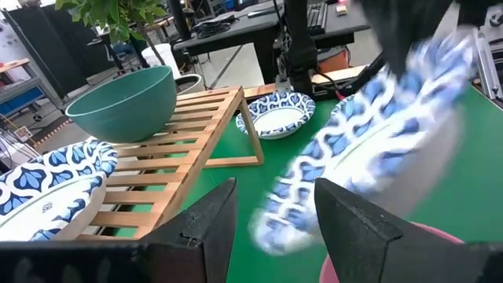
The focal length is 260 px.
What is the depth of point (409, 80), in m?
0.178
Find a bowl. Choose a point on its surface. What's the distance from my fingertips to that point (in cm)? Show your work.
Where the fingertips would meet: at (277, 188), depth ≈ 11.0 cm
Bowl: at (124, 110), depth ≈ 31.1 cm
Forward = object depth − fingertip depth = 31.1 − 11.0 = 20.1 cm
Right of the fingertips ≈ -16.8 cm
Down from the fingertips ≈ -6.0 cm
Distance = √(forward² + right² + down²) = √(20.1² + (-16.8)² + (-6.0)²) = 26.9 cm
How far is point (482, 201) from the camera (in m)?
0.330
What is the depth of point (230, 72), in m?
3.565
